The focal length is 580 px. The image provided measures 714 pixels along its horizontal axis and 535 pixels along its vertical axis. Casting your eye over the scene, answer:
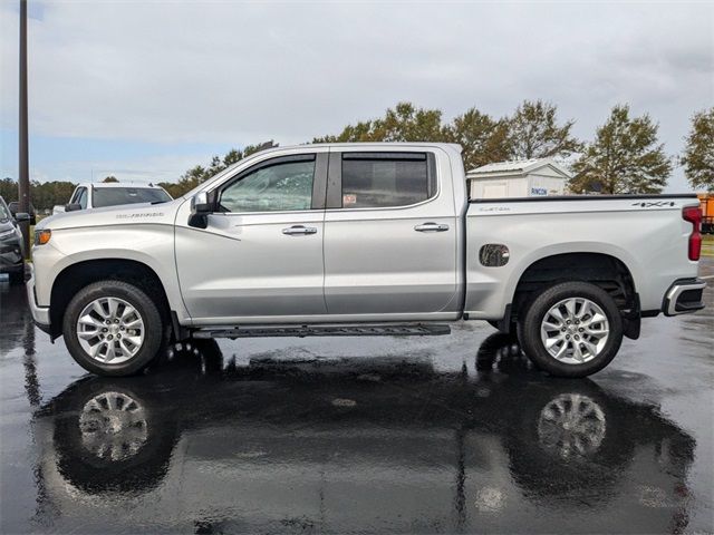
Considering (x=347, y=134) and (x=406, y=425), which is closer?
(x=406, y=425)

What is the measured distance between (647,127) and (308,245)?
37.6m

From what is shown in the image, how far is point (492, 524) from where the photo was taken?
2928mm

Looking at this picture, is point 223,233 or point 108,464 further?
point 223,233

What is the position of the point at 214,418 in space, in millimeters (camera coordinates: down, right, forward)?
(1120, -1054, 4320)

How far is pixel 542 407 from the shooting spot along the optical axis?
4578mm

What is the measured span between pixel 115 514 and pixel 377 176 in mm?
3491

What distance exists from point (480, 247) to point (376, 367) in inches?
61.0

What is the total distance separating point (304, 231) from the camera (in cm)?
511

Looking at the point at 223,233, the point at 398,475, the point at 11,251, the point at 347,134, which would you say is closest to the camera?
the point at 398,475

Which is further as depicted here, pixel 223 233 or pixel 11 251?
pixel 11 251

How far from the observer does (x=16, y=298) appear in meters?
10.0

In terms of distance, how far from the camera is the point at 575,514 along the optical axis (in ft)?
9.87

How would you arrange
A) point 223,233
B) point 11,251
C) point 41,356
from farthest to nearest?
point 11,251 → point 41,356 → point 223,233

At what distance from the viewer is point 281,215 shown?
5.18 m

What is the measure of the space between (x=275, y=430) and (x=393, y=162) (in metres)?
2.68

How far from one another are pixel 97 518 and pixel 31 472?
2.63 ft

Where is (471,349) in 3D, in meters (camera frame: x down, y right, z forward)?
(0.91, 1.26, 6.45)

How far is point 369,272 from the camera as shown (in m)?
5.17

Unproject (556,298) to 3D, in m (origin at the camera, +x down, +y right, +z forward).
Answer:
(0.27, 1.78, 5.22)

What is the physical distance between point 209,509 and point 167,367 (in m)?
2.85

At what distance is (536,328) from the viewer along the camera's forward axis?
524 centimetres

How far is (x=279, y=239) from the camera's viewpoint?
201 inches
